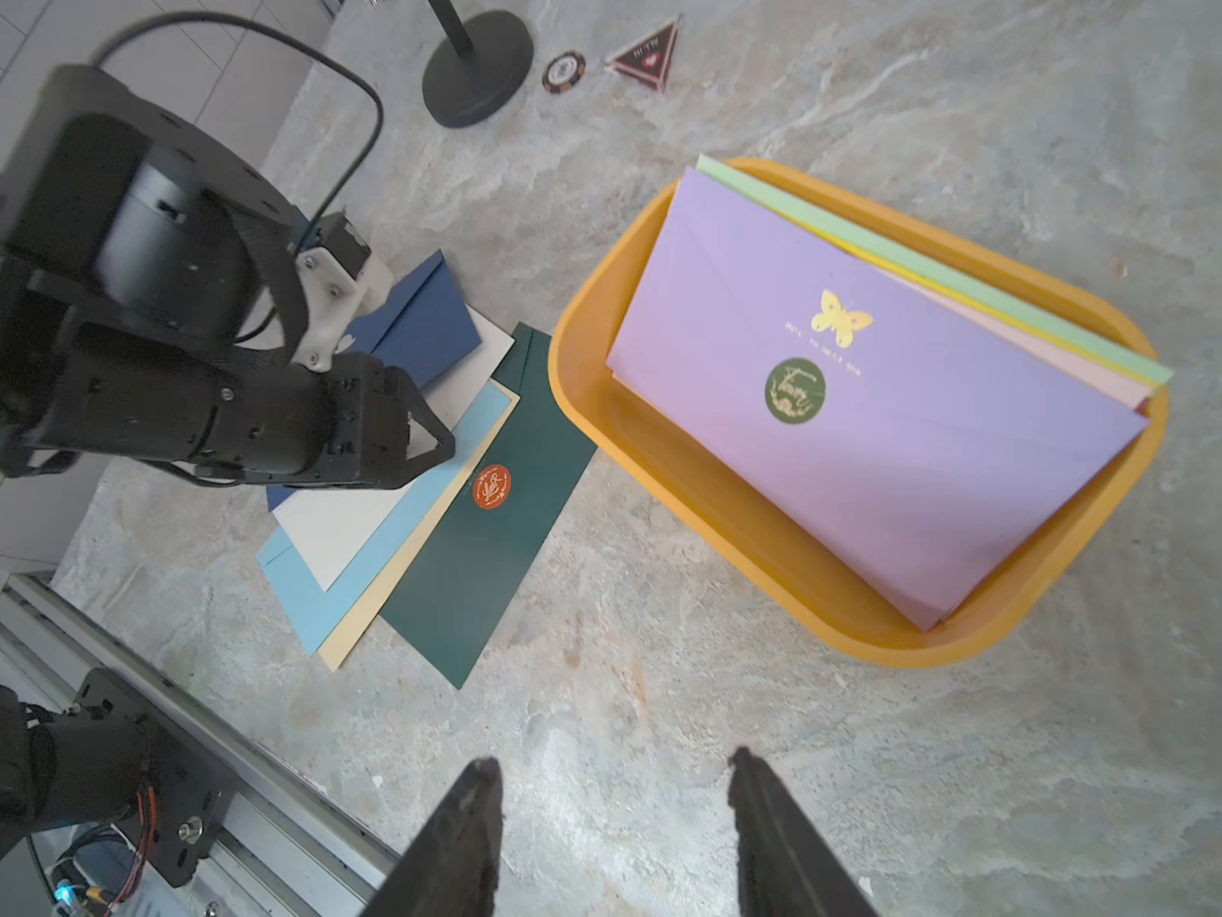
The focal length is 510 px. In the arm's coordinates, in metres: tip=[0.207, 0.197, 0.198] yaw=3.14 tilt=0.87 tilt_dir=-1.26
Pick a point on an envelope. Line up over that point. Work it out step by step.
Envelope: at (906, 431)
Going straight down, the gripper lands at: (745, 723)
Error right in the picture ≈ 0.085 m
Error up in the picture ≈ 0.112 m
Picture right, in the arm's axes = (cos(yaw), sin(yaw)) = (cos(3.14), sin(3.14)) = (-1.000, 0.002)
Picture up, in the arm's axes = (-sin(yaw), cos(yaw)) = (-0.002, -1.000)
Move = error right * picture right + error up * picture up = 0.085 * (-1.000, 0.002) + 0.112 * (-0.002, -1.000) = (-0.085, -0.112) m
New position = tip + move = (0.207, 0.197) + (-0.085, -0.112) = (0.122, 0.085) m
Distance to move = sqrt((-0.085)^2 + (-0.112)^2) = 0.141 m
Already lined up (within 0.02 m)? 0.141 >= 0.02, so no
